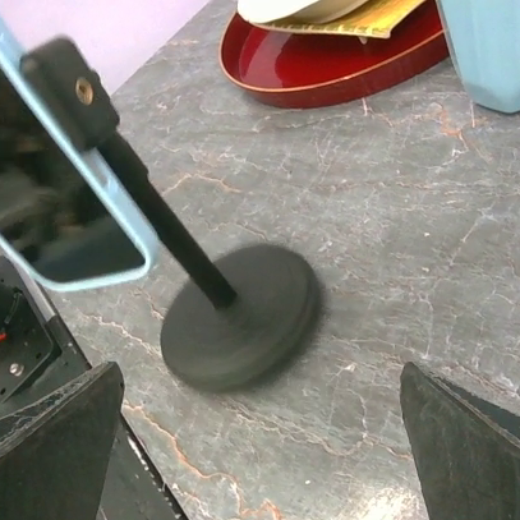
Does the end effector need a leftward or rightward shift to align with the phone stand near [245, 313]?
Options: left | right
left

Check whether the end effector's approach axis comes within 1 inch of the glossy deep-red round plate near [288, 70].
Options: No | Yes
No

